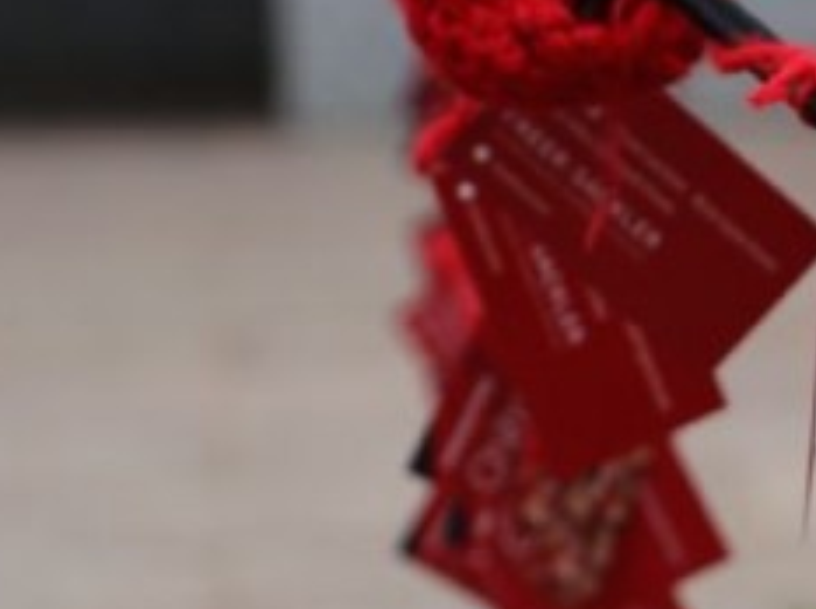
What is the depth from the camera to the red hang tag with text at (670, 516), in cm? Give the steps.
Edges: (642, 454), (703, 574)
Physical size across the line of sight ~ 5.7 cm
Size in the image = sqrt((703 - 642)**2 + (574 - 454)**2) = 135 px
Focal length ~ 4720 px
Depth = focal length * physical size / size in the image = 4720 * 5.7 / 135 = 199.3 cm
